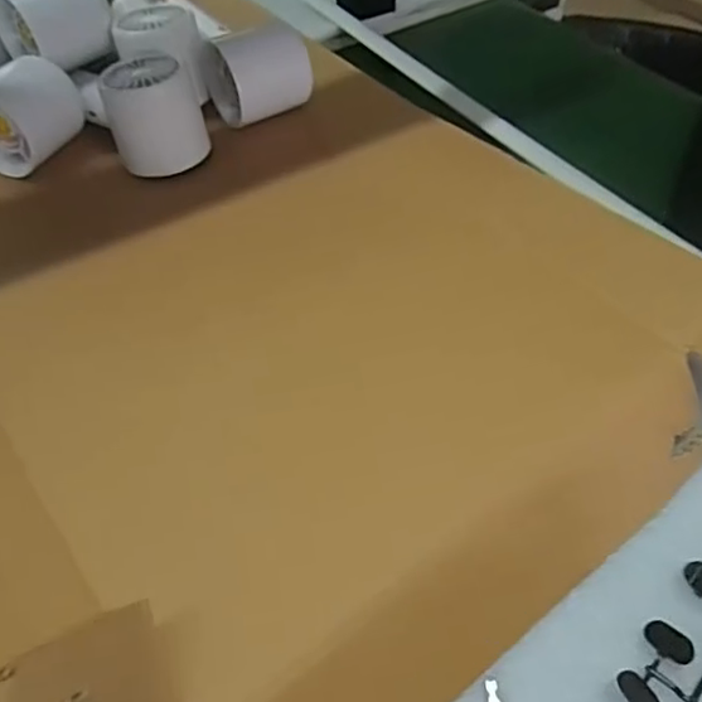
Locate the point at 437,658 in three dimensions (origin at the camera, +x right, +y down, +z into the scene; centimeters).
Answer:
(3.5, 12.5, 29.2)

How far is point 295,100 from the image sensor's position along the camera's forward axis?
1.543ft

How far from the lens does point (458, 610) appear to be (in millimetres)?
302

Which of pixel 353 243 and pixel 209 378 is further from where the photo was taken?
pixel 353 243

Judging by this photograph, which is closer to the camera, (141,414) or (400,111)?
(141,414)

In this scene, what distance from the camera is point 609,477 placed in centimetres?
33.0

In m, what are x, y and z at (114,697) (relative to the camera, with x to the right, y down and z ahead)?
(-0.072, 0.105, 0.218)

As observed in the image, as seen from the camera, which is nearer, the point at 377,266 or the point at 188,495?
the point at 188,495

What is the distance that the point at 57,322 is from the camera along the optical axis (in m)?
0.378

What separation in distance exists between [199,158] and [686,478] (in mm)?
331

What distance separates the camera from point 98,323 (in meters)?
0.381

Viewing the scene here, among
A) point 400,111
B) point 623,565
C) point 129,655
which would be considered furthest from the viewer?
point 400,111

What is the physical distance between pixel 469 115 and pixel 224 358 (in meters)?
0.294

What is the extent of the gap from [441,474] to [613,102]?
0.474 meters

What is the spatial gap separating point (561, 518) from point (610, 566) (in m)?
0.029

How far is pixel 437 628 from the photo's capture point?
297mm

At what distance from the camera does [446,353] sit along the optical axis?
0.357 m

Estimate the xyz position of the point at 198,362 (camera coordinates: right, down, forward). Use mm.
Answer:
(-79, 6, 373)

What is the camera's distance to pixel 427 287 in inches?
15.23

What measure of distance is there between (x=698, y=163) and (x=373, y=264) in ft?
0.637

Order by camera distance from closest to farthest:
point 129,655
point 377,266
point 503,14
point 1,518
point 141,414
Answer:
1. point 129,655
2. point 1,518
3. point 141,414
4. point 377,266
5. point 503,14

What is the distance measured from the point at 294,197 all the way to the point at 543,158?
0.190 meters

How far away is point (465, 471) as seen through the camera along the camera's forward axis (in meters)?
0.328
